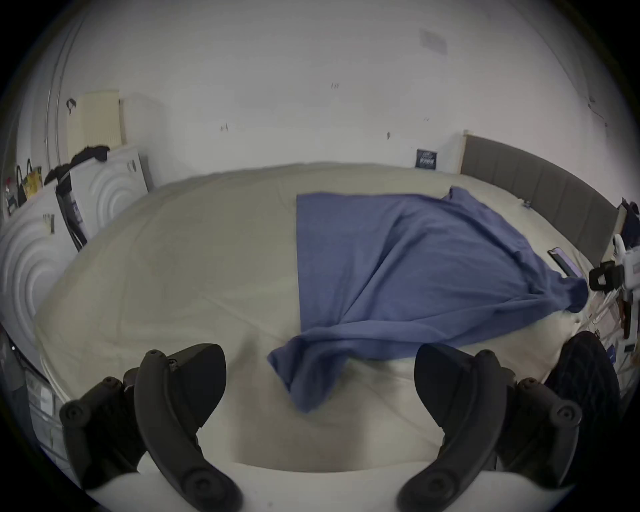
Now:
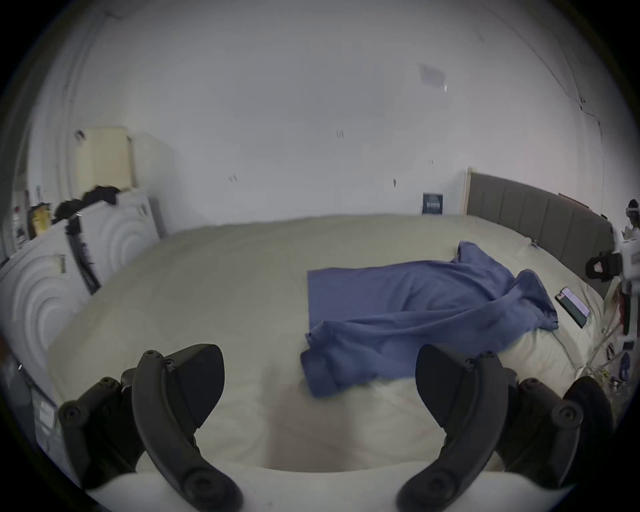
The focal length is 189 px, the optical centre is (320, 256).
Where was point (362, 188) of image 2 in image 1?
[355, 138]
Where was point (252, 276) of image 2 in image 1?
[240, 203]
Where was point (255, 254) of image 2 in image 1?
[244, 189]
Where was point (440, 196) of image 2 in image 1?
[434, 154]
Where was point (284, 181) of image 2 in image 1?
[276, 129]
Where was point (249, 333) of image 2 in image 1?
[233, 245]
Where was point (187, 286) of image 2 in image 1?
[174, 219]
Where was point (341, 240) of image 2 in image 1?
[332, 178]
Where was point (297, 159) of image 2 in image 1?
[289, 108]
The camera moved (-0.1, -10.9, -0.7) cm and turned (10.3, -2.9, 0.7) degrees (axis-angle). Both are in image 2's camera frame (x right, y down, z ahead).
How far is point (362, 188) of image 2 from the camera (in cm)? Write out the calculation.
Match in image 1: (355, 138)
Lens distortion: too large to triangulate
Estimated depth ≈ 107.9 cm
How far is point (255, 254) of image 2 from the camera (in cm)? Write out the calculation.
Match in image 1: (244, 189)
Lens distortion: too large to triangulate
Estimated depth ≈ 63.5 cm
